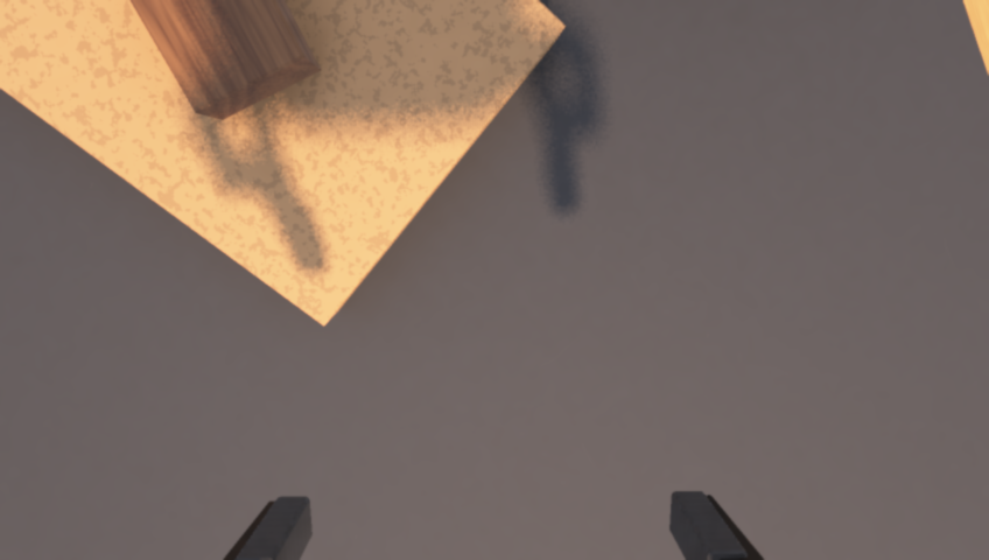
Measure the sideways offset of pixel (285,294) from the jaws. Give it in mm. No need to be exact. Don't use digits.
Left: eighty-three millimetres.
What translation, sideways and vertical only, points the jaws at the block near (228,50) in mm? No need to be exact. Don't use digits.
Left: eighty-six millimetres and up: one hundred thirty millimetres.
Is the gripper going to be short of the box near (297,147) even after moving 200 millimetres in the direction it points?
No.
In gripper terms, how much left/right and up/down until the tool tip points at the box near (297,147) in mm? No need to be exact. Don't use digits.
Left: seventy-four millimetres and up: one hundred one millimetres.
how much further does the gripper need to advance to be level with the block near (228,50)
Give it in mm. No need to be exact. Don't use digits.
Fifty-seven millimetres.
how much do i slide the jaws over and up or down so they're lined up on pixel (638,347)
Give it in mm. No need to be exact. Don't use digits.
Right: seventy-three millimetres and up: nine millimetres.
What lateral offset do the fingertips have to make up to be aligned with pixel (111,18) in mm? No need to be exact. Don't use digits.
Left: one hundred thirty-six millimetres.
